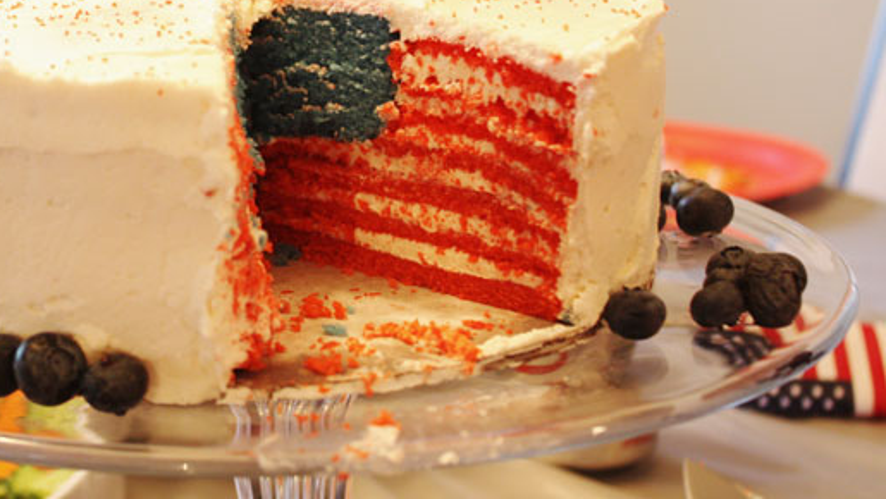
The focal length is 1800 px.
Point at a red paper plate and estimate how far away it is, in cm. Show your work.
Pixel: (742, 160)
Endpoints: (664, 145), (824, 178)
Span in pixels = √((824 - 664)² + (178 - 145)²) = 163 px
Real span ≈ 7.8 cm
Distance = focal length × real span / span in pixels = 1800 × 7.8 / 163 = 86.1 cm
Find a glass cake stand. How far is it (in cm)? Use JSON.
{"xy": [329, 424], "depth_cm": 45.5}
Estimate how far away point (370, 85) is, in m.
0.601
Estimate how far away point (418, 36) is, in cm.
58.2
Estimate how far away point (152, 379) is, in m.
0.485
